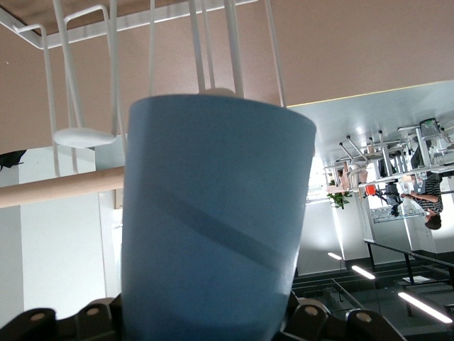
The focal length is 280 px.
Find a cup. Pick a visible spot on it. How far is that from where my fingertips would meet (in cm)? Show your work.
Where the fingertips would meet: pixel (211, 277), depth ≈ 16.4 cm
Cup: pixel (213, 220), depth ≈ 7.8 cm
Ahead = object depth − fingertip depth = 7.8 − 16.4 = -8.6 cm
Right of the fingertips ≈ 0.6 cm
Down from the fingertips ≈ -4.9 cm
Total distance = √(ahead² + right² + down²) = √((-8.6)² + 0.6² + (-4.9)²) = 9.9 cm
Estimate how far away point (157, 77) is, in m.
0.379
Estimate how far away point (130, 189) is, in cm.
8.8
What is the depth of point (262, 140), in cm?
7.8
